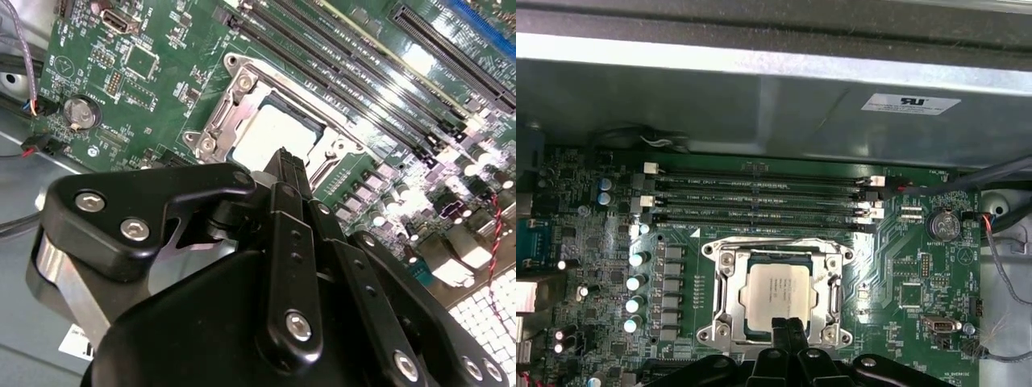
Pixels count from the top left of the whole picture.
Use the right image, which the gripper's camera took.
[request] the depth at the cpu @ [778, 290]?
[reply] About 8.0 inches
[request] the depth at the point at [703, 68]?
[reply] About 2.6 inches
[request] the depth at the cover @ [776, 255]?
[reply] About 8.3 inches
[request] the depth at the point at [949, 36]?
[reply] About 2.7 inches
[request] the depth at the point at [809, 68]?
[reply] About 2.7 inches
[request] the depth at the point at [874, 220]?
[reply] About 8.2 inches
